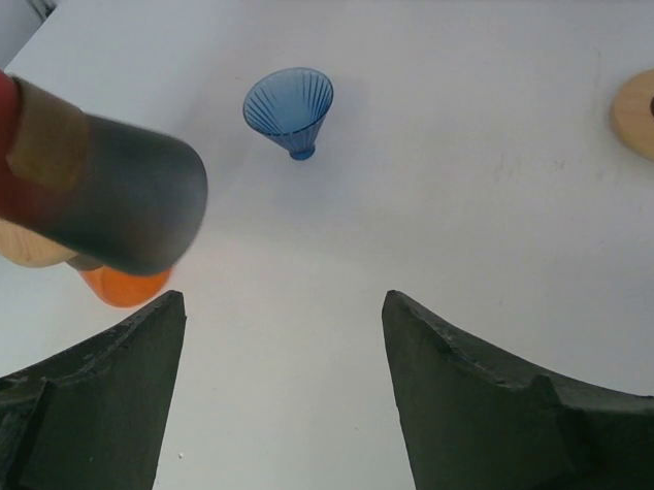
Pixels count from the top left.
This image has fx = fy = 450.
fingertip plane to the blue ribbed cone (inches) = 13.9
